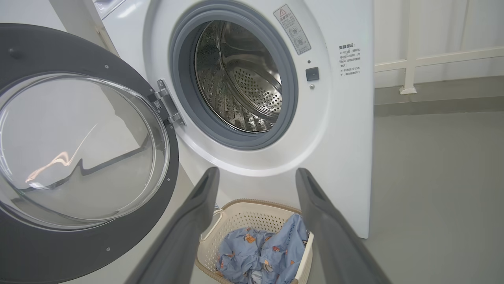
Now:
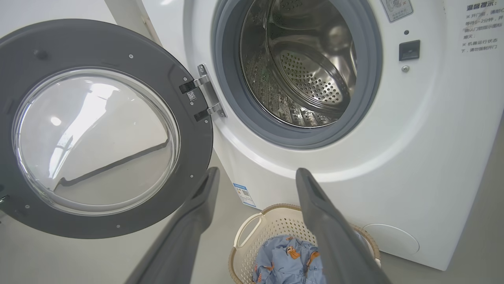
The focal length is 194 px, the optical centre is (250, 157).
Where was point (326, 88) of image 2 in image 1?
[274, 99]
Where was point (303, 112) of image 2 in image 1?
[256, 120]
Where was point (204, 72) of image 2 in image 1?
[163, 86]
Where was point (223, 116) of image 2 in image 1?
[183, 124]
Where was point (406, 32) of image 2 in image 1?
[309, 61]
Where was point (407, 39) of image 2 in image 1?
[310, 66]
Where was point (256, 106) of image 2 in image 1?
[212, 115]
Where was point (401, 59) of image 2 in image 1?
[308, 80]
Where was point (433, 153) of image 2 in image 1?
[337, 145]
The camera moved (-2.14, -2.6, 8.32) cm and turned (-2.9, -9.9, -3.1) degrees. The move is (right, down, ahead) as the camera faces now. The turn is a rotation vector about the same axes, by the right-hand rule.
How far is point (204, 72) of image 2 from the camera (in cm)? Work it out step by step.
Same point in image 1: (163, 86)
Lens distortion: small
Corrected for the turn = (163, 86) rotated by (2.9, 9.9, 3.1) degrees = (203, 76)
Disparity in y = 76 − 72 = 4 px, too small to triangulate
Depth ≈ 47.6 cm
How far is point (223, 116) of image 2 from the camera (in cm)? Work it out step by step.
Same point in image 1: (183, 124)
Lens distortion: small
Corrected for the turn = (183, 124) rotated by (2.9, 9.9, 3.1) degrees = (220, 113)
Disparity in x = 220 − 223 = -3 px, too small to triangulate
Depth ≈ 53.3 cm
